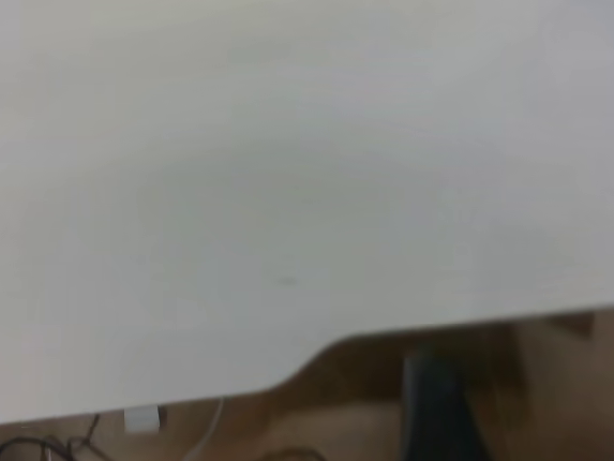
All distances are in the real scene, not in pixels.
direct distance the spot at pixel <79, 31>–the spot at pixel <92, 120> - 2.6 inches.
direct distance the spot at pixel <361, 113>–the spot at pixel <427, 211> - 3.1 inches.
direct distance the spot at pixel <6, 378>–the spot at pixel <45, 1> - 9.9 inches.
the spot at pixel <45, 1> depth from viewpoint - 17.7 inches.
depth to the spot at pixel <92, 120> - 16.7 inches.
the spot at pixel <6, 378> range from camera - 14.6 inches.
